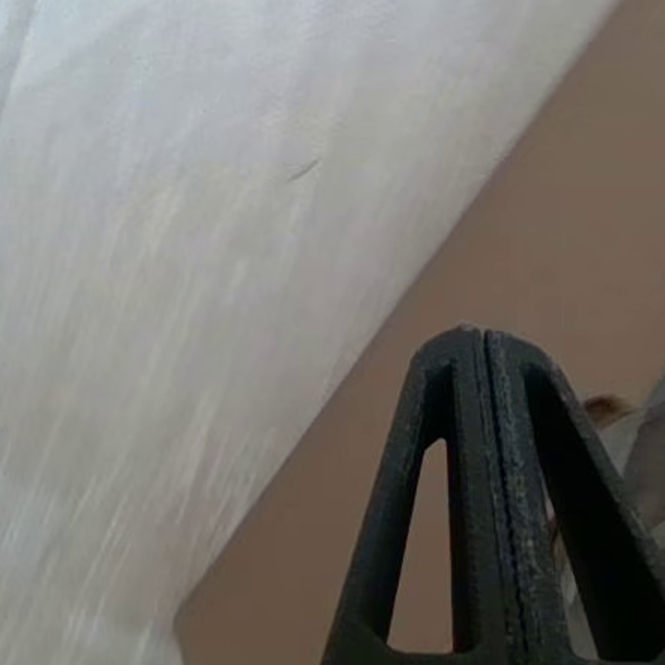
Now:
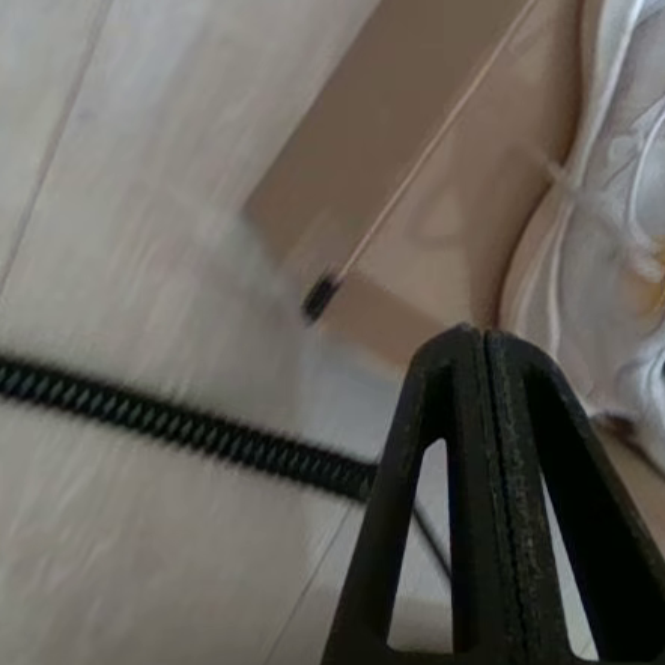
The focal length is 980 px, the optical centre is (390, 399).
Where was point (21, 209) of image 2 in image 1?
out of view
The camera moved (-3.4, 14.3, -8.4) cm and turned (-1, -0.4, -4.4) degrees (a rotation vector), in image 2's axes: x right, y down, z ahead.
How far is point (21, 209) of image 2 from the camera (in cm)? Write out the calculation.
In image 1: out of view, so can't triangulate
Depth by eye ≈ 41.5 cm
